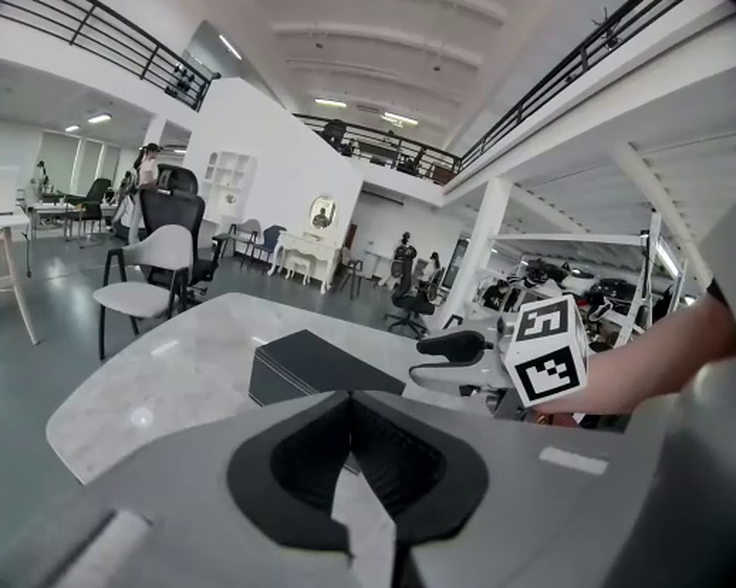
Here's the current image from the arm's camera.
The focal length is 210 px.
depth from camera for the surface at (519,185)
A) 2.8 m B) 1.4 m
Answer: A)
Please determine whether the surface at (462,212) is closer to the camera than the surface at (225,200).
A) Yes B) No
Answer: B)
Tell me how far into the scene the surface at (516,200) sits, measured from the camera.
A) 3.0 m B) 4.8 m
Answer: A)
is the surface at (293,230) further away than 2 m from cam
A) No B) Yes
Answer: B)
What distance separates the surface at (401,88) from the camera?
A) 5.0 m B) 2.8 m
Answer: A)
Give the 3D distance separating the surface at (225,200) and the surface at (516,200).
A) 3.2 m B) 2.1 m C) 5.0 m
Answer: C)
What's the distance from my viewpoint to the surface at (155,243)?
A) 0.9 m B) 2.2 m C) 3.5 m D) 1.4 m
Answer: A)
